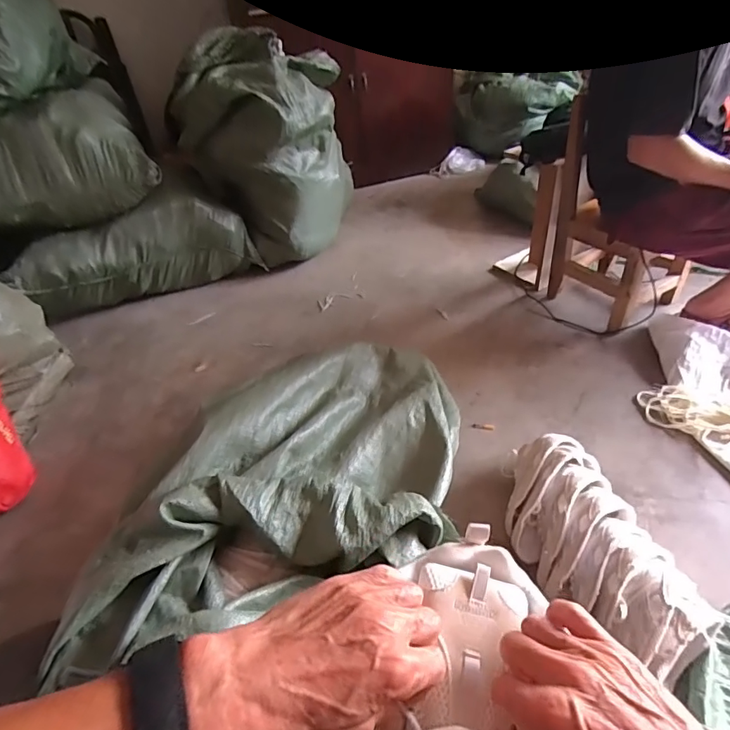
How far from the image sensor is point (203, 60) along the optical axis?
5.498ft

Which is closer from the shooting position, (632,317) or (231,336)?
(632,317)

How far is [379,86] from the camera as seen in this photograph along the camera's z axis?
222.3 cm

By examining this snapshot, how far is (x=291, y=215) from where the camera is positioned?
5.535 ft

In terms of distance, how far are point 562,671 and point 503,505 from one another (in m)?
0.71

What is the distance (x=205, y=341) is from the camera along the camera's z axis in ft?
5.04

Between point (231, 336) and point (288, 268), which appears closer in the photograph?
point (231, 336)

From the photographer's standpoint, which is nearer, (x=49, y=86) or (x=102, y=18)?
(x=49, y=86)

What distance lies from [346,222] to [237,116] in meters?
0.70

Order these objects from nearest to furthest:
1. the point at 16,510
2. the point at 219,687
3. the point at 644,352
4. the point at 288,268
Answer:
the point at 219,687
the point at 16,510
the point at 644,352
the point at 288,268

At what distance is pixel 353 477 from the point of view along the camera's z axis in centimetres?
90.2

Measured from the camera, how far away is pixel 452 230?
2003 mm

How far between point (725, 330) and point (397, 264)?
1017 millimetres

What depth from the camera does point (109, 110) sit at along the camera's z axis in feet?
4.86

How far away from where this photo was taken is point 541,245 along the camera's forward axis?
1514mm

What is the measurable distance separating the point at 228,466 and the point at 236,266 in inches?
42.17

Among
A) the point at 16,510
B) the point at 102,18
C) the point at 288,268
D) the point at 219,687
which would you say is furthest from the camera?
the point at 102,18

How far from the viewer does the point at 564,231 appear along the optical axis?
138.9 cm

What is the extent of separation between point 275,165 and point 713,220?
1224 mm

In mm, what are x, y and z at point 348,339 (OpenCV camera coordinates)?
(-50, -79, 1473)

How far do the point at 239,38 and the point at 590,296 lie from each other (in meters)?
1.49

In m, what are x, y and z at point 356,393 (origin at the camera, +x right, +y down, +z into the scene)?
(-0.019, 0.062, 1.050)

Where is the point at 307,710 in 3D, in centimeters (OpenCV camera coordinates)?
(-2.9, 17.6, 24.3)
